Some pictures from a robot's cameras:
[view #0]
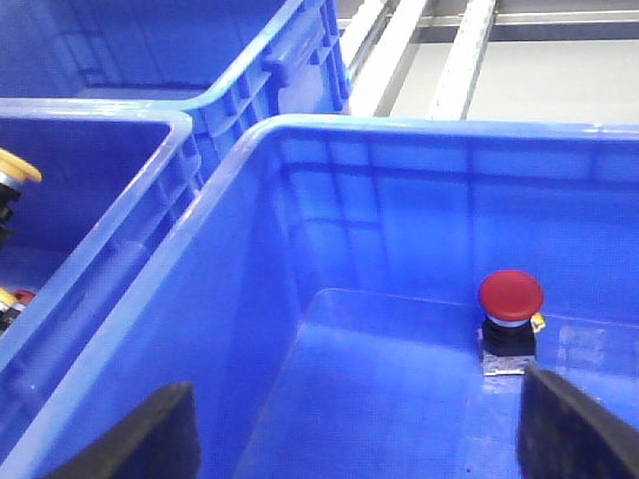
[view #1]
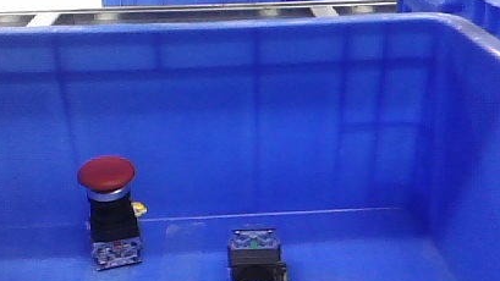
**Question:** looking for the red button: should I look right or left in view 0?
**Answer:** right

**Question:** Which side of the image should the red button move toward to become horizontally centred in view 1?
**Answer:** right

